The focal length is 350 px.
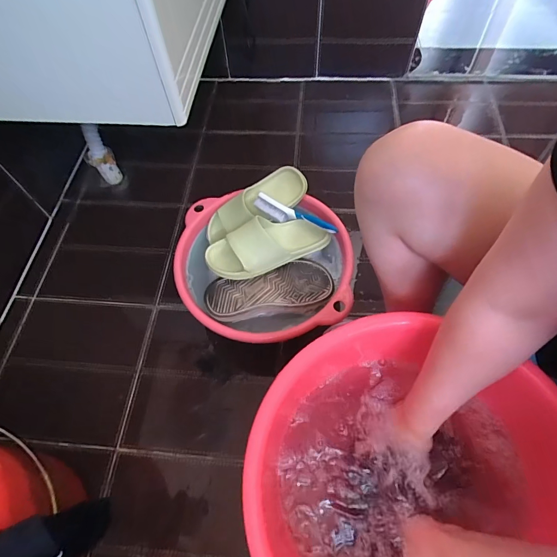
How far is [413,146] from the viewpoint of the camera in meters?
0.371

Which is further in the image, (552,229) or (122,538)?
(122,538)

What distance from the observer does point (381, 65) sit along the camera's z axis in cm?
113.8

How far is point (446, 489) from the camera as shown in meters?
0.451

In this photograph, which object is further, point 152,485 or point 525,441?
point 152,485

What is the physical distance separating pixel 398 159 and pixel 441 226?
8.7 centimetres

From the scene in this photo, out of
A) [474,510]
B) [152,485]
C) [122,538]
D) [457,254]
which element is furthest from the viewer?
[152,485]

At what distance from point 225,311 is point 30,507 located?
384mm

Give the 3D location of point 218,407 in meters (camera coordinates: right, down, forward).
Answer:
(-0.292, 0.631, 1.703)

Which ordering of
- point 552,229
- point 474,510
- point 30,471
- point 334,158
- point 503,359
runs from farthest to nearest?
point 334,158
point 30,471
point 474,510
point 503,359
point 552,229

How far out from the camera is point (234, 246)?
656 millimetres

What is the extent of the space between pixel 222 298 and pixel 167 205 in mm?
434

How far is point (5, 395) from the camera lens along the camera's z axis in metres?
0.699

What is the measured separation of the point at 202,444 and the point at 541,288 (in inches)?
67.40

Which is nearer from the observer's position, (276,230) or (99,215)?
(276,230)

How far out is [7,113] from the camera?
0.577m

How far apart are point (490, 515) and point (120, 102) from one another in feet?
2.581

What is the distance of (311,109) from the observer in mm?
1106

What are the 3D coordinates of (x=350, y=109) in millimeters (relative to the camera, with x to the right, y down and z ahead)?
(244, -570, 1176)

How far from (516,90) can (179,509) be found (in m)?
1.603

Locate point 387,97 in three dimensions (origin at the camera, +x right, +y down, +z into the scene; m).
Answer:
(0.372, -0.619, 1.189)

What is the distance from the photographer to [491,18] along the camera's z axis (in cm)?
185.2

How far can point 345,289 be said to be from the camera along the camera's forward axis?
2.136 ft
